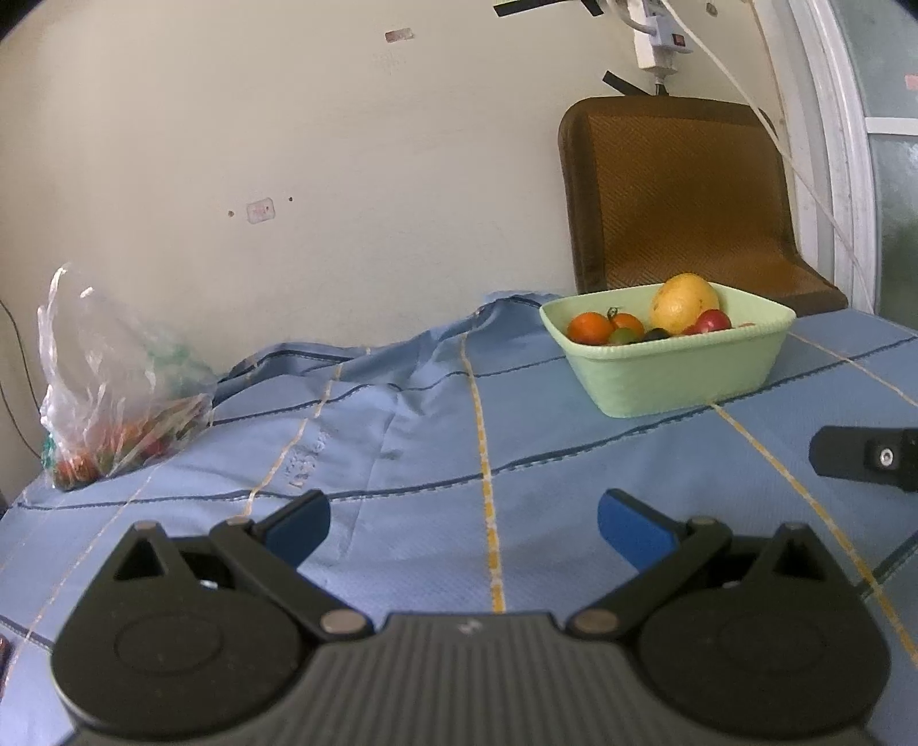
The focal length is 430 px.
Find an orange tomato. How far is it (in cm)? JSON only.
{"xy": [591, 327], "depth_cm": 33.9}
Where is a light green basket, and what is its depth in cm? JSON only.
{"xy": [699, 369], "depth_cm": 23.3}
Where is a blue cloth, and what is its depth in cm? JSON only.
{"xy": [377, 428], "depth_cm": 31.7}
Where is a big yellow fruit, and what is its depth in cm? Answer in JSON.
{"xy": [683, 296], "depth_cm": 30.9}
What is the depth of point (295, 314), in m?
0.46
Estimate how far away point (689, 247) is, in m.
0.46
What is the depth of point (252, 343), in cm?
46.9
